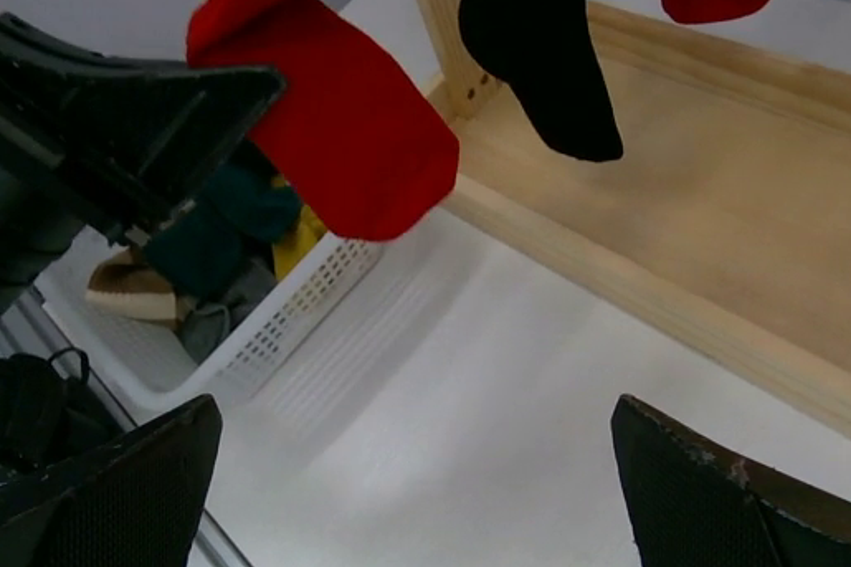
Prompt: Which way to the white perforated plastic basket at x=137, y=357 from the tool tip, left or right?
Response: Left

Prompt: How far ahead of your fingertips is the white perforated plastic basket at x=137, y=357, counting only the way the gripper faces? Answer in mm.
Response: About 235 mm

